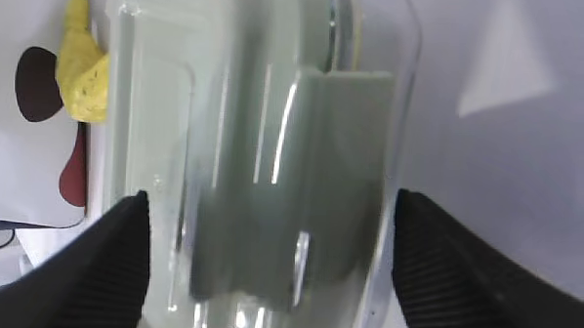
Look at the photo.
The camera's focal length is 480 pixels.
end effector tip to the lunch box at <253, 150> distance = 0.03 meters
